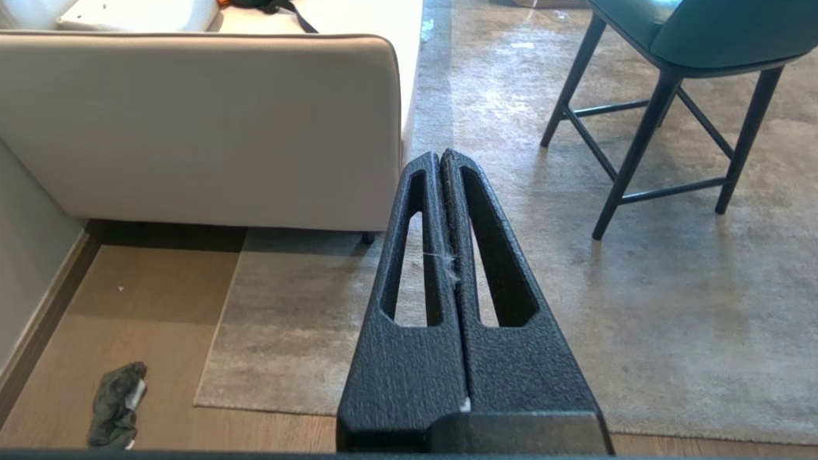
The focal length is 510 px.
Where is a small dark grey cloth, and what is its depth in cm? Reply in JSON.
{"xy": [117, 404], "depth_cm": 108.0}
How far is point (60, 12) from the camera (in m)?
0.99
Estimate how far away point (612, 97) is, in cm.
173.5
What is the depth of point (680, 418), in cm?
107.0
